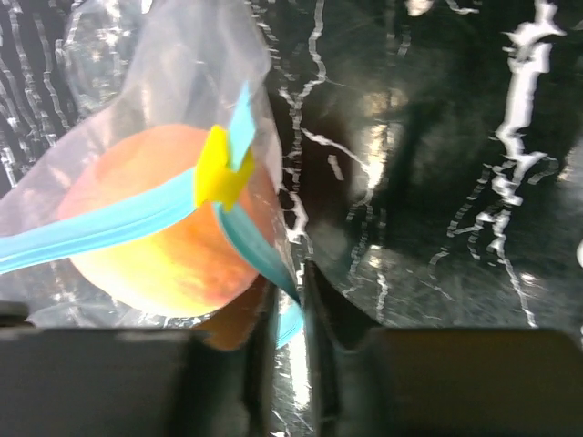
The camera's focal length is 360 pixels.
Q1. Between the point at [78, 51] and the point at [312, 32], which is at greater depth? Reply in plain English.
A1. It would be the point at [78, 51].

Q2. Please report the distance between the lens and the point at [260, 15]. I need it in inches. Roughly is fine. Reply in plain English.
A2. 6 inches or so.

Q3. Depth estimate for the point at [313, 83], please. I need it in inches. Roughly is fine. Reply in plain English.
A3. 6 inches or so.

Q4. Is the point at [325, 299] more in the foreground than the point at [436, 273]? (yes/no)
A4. yes

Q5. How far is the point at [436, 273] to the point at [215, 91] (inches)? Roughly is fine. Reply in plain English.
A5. Best guess: 5 inches.

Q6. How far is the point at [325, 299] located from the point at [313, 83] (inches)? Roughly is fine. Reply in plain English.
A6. About 4 inches.

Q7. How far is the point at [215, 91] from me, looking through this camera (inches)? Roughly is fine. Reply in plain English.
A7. I'd estimate 7 inches.

